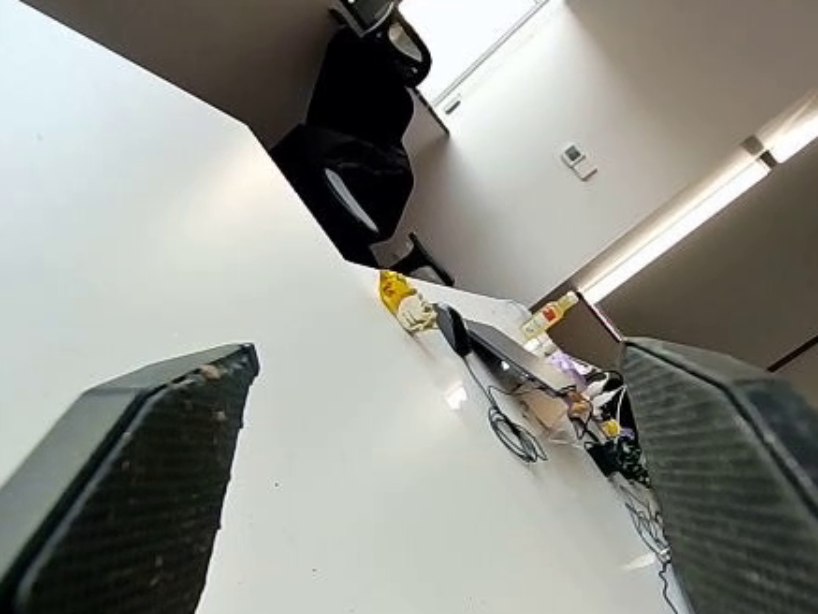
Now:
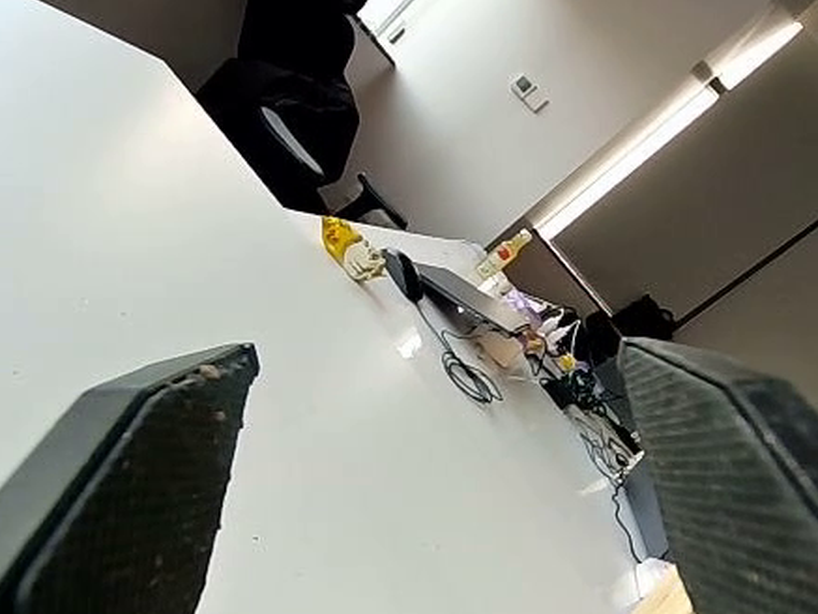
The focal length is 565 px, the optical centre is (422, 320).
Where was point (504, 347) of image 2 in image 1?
[549, 406]
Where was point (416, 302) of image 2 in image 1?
[464, 356]
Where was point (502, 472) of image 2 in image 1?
[546, 534]
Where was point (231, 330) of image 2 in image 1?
[295, 370]
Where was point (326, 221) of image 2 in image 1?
[384, 274]
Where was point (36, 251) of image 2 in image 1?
[137, 287]
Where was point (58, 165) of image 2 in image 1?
[157, 213]
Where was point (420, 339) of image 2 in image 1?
[466, 393]
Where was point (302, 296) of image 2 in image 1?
[358, 343]
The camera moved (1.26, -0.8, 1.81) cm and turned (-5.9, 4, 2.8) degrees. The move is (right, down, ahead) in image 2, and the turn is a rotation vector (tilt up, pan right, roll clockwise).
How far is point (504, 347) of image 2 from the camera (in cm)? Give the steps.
Match in image 1: (549, 406)
Lens distortion: small
With the camera's turn undone = (549, 406) rotated by (5.9, -4, -2.8) degrees = (510, 341)
Parallax in x = 510 - 504 = 6 px, too small to triangulate
Depth by eye ≈ 106.2 cm
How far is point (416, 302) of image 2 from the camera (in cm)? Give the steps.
Match in image 1: (464, 356)
Lens distortion: small
With the camera's turn undone = (464, 356) rotated by (5.9, -4, -2.8) degrees = (425, 297)
Parallax in x = 425 - 416 = 9 px, too small to triangulate
Depth by eye ≈ 89.8 cm
